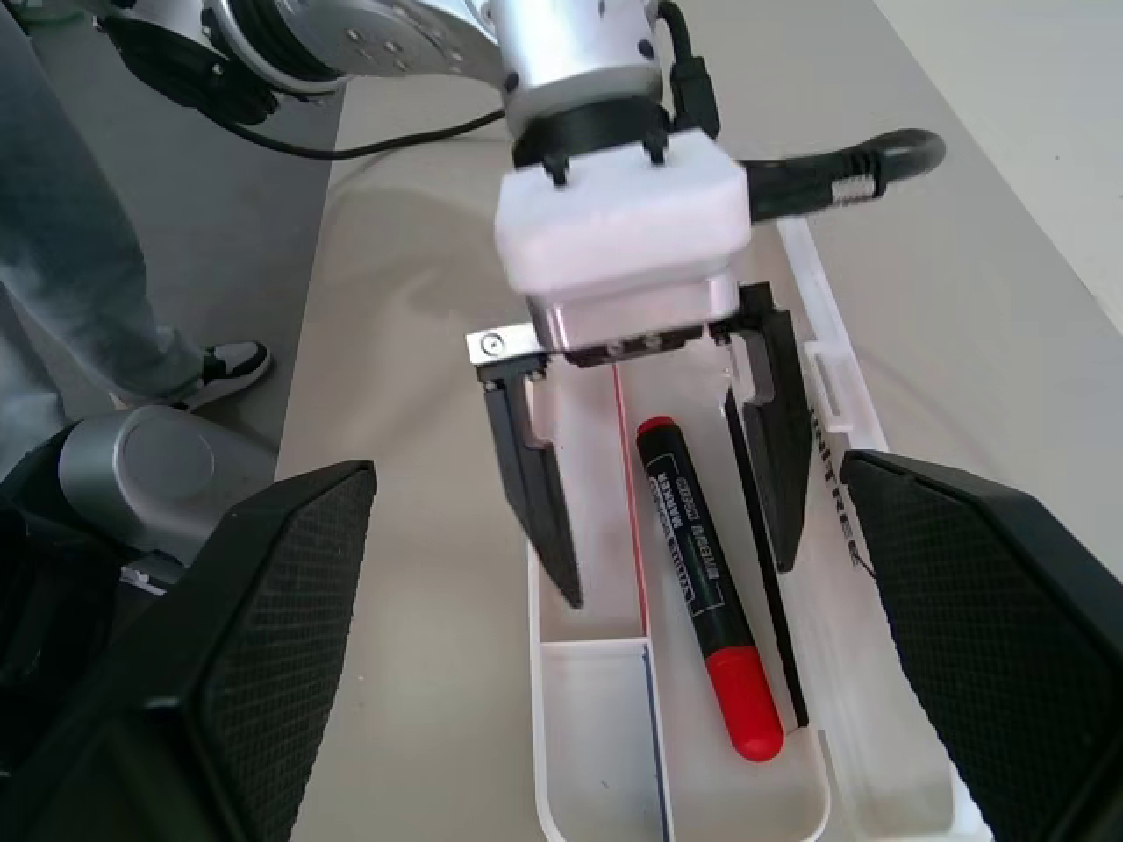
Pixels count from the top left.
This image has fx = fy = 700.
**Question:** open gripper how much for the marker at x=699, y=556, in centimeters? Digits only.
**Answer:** 1.8

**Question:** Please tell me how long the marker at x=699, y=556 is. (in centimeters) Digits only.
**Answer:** 12.9

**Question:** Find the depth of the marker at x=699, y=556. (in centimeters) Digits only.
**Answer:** 24.8

